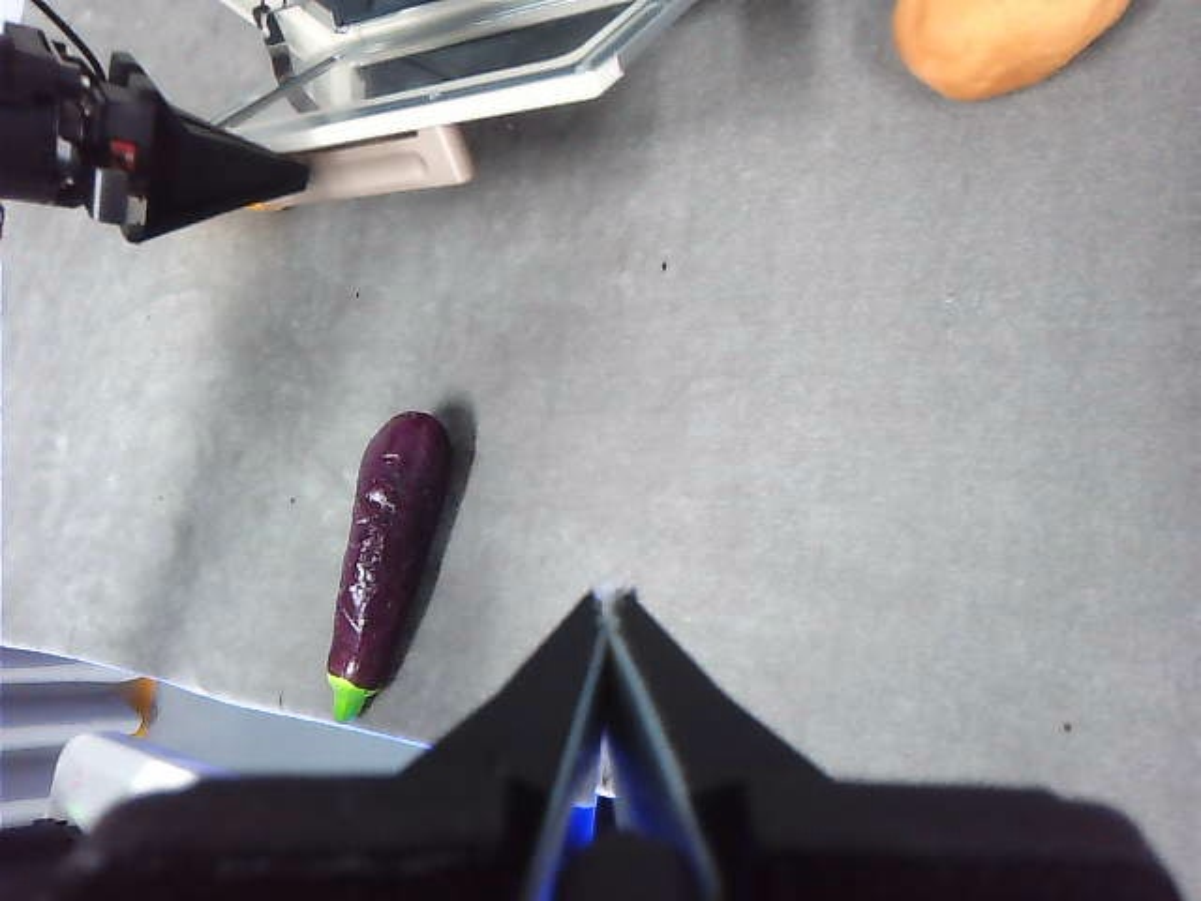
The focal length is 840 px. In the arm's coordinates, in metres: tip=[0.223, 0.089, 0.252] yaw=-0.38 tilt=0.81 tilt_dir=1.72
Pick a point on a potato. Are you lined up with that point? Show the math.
Potato: at (997, 36)
Spot straight below the gripper: (897, 678)
Offset right in the picture ≈ 0.069 m
Offset up in the picture ≈ 0.234 m
Picture right, in the arm's axes = (cos(yaw), sin(yaw)) = (cos(-0.38), sin(-0.38)) = (0.929, -0.371)
Picture up, in the arm's axes = (-sin(yaw), cos(yaw)) = (0.371, 0.929)
Move = offset right × picture right + offset up × picture up = 0.069 × (0.929, -0.371) + 0.234 × (0.371, 0.929) = (0.151, 0.192) m
New position = tip + move = (0.223, 0.089) + (0.151, 0.192) = (0.374, 0.281) m
Length of the move = √(0.151² + 0.192²) = 0.244 m
Lined up (within 0.02 m)? 0.244 ≥ 0.02, so no
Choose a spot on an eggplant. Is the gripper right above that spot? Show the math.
Eggplant: at (391, 547)
Spot straight below the gripper: (897, 678)
Offset right in the picture ≈ -0.241 m
Offset up in the picture ≈ 0.066 m
Picture right, in the arm's axes = (cos(yaw), sin(yaw)) = (cos(-0.38), sin(-0.38)) = (0.929, -0.371)
Picture up, in the arm's axes = (-sin(yaw), cos(yaw)) = (0.371, 0.929)
Move = offset right × picture right + offset up × picture up = -0.241 × (0.929, -0.371) + 0.066 × (0.371, 0.929) = (-0.199, 0.151) m
New position = tip + move = (0.223, 0.089) + (-0.199, 0.151) = (0.024, 0.240) m
Length of the move = √((-0.199)² + 0.151²) = 0.250 m
Lined up (within 0.02 m)? 0.250 ≥ 0.02, so no
